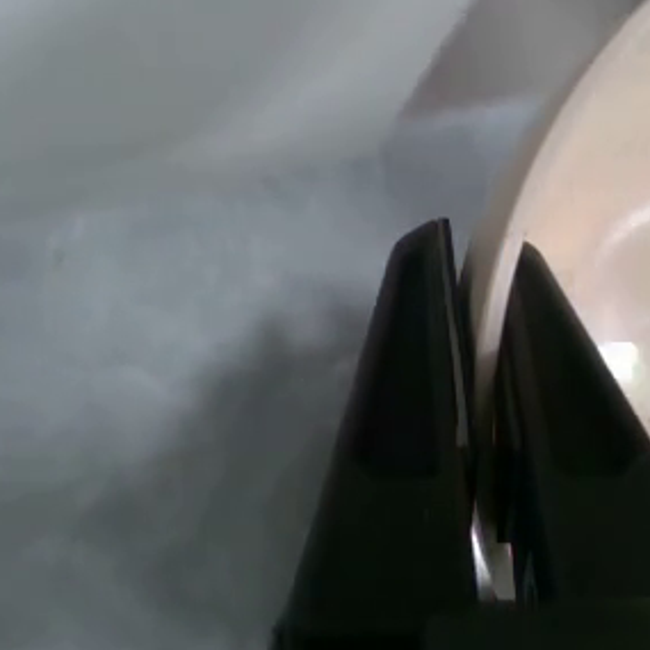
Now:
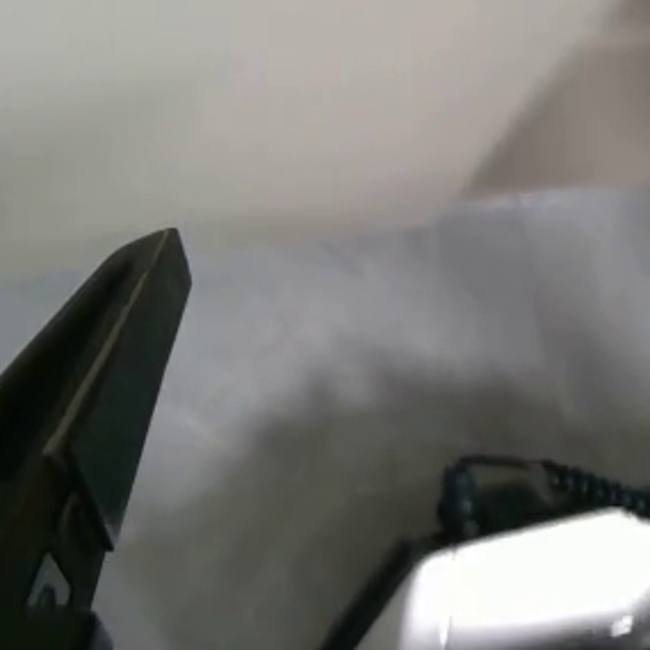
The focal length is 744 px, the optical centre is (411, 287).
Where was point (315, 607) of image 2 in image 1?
[291, 547]
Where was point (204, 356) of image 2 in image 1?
[147, 311]
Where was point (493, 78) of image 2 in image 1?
[400, 6]
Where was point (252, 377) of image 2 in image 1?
[200, 327]
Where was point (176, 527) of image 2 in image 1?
[141, 485]
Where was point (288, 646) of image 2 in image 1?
[268, 586]
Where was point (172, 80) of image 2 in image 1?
[17, 50]
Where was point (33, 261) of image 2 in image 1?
out of view
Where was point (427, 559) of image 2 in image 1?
hidden
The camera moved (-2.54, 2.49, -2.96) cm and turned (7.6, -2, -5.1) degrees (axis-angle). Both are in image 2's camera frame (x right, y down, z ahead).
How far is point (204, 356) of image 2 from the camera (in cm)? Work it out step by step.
In image 1: (147, 311)
Lens distortion: small
Corrected for the turn = (147, 311) rotated by (-7.6, 2, 5.1) degrees = (168, 387)
Parallax in x = 168 − 204 = -36 px
Pixels from centre = 168 − 411 = -243 px
Depth = (focal length × move right − pixels from centre × move ahead) ÷ parallax = (744 × (-2.54) − (-243) × (-2.96)) ÷ (-36) = (-1889.76 − 719.28) ÷ (-36) = -2609.04 ÷ (-36) = 72.5 cm
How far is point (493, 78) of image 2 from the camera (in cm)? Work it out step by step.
In image 1: (400, 6)
Lens distortion: small
Corrected for the turn = (400, 6) rotated by (-7.6, 2, 5.1) degrees = (446, 115)
Parallax in x = 446 − 493 = -47 px
Pixels from centre = 446 − 411 = 35 px
Depth = (focal length × move right − pixels from centre × move ahead) ÷ parallax = (744 × (-2.54) − 35 × (-2.96)) ÷ (-47) = (-1889.76 − (-103.6)) ÷ (-47) = -1786.16 ÷ (-47) = 38.0 cm
